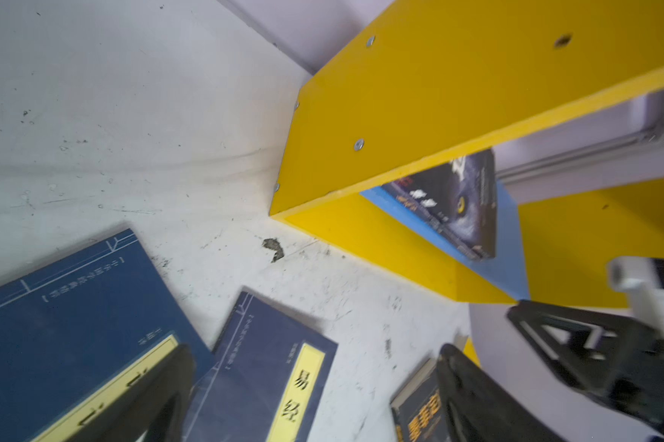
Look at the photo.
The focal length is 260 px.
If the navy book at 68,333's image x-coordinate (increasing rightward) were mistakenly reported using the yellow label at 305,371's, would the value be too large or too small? too large
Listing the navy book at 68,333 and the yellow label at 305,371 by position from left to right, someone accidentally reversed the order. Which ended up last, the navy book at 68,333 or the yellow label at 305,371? the navy book
